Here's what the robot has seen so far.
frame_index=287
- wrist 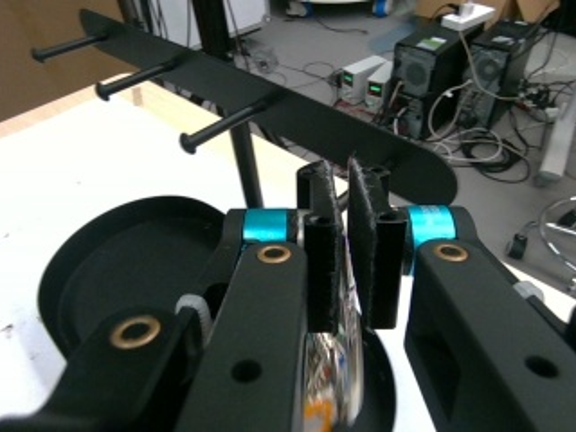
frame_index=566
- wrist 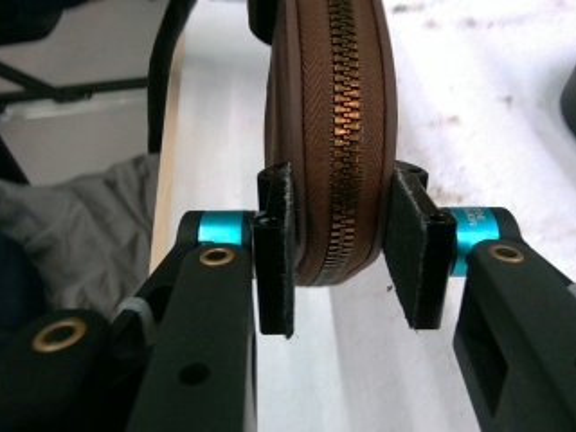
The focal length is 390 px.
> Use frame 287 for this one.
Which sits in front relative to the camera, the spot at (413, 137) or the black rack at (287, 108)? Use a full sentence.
Between the spot at (413, 137) and the black rack at (287, 108), the one closer to the camera is the black rack at (287, 108).
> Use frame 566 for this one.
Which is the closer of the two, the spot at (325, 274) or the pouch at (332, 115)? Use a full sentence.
When the spot at (325, 274) and the pouch at (332, 115) are compared by distance to the camera, the closer is the pouch at (332, 115).
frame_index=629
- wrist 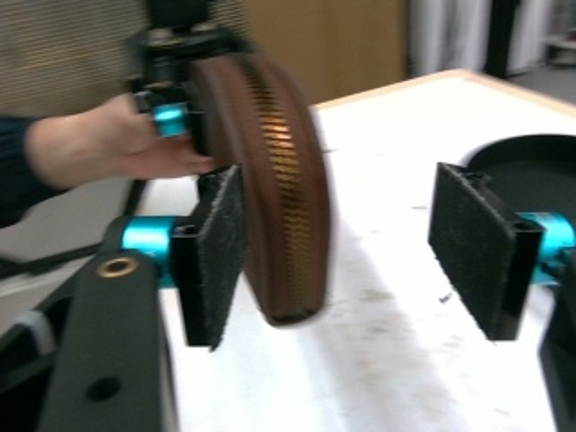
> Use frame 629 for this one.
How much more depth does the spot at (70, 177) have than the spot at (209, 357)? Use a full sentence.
Along the viewing axis, the spot at (70, 177) lies beyond the spot at (209, 357) by 11.1 centimetres.
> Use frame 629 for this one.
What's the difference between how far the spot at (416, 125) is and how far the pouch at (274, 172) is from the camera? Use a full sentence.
The offset in depth of the spot at (416, 125) relative to the pouch at (274, 172) is 39.3 centimetres.
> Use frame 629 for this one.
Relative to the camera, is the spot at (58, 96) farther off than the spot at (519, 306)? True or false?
true
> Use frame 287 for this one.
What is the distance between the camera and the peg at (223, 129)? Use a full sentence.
By my estimate, the peg at (223, 129) is 16.1 centimetres from the camera.
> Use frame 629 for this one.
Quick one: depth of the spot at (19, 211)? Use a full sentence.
The depth at the spot at (19, 211) is 39.4 centimetres.
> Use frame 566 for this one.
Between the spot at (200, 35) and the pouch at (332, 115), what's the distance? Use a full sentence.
The distance of the spot at (200, 35) from the pouch at (332, 115) is about 34.7 centimetres.
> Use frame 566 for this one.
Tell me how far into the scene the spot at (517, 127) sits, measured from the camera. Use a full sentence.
Along the camera's viewing axis, the spot at (517, 127) is 27.3 centimetres out.
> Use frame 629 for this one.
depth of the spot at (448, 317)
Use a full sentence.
The camera sees the spot at (448, 317) at a depth of 25.4 centimetres.
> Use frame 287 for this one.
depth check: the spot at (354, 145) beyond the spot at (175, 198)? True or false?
false
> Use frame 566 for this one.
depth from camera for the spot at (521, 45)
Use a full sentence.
By my estimate, the spot at (521, 45) is 33.4 centimetres from the camera.
